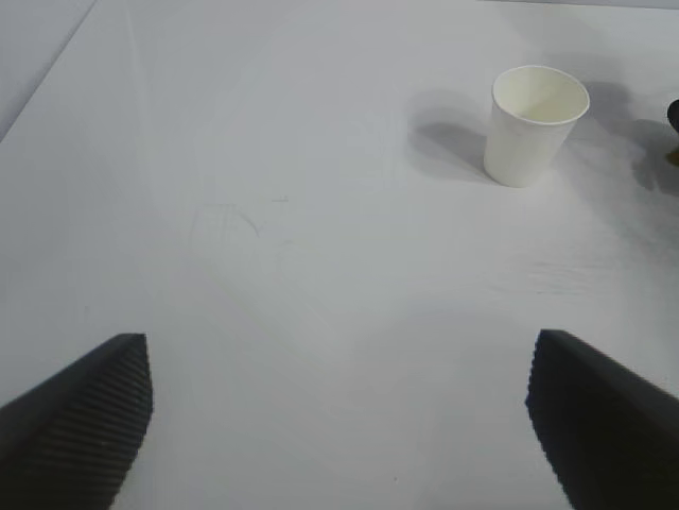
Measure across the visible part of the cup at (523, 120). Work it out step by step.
Physical size ≈ 6.8 cm
Opposite edges: (492, 99), (560, 146)
Size in the image = sqrt((560 - 492)^2 + (146 - 99)^2) = 83 px
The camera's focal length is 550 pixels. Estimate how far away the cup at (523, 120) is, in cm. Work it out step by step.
Depth = focal length * physical size / size in the image = 550 * 6.8 / 83 = 45.1 cm
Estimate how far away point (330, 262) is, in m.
0.441
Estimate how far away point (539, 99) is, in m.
0.479
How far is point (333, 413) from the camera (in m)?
0.368
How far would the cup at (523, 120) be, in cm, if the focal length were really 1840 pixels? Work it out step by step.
Depth = focal length * physical size / size in the image = 1840 * 6.8 / 83 = 150.7 cm
